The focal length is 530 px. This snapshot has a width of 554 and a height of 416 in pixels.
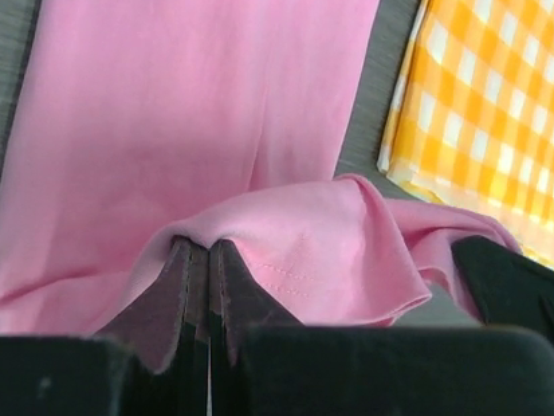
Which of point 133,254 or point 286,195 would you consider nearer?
point 286,195

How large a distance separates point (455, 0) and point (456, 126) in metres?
0.094

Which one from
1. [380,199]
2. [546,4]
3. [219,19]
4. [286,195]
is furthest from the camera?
[546,4]

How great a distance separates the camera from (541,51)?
19.91 inches

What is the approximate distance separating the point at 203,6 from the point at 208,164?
0.072 meters

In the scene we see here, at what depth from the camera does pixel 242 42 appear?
9.68 inches

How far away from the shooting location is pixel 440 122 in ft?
1.317

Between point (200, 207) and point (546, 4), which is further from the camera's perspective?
point (546, 4)

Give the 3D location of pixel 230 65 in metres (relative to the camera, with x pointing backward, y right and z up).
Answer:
(-0.244, -0.022, 0.067)

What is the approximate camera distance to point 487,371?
0.114 feet

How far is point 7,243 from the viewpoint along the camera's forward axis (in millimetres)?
191

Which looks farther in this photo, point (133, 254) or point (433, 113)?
point (433, 113)

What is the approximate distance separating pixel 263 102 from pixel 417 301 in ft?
0.402

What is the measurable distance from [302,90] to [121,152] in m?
0.117

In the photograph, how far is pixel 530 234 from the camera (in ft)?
1.875

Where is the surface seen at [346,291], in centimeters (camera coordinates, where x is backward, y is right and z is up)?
(-20.3, 2.6, -3.1)

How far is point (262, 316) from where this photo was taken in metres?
0.089

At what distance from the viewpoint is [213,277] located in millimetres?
109

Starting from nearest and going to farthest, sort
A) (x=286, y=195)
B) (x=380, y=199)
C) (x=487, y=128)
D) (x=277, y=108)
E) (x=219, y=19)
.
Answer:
(x=286, y=195) → (x=380, y=199) → (x=219, y=19) → (x=277, y=108) → (x=487, y=128)

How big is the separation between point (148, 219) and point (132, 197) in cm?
1.3

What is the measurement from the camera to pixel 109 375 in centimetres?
3.2

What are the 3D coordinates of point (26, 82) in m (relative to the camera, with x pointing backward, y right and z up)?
(-0.188, -0.095, 0.048)

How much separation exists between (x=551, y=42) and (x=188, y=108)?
425mm
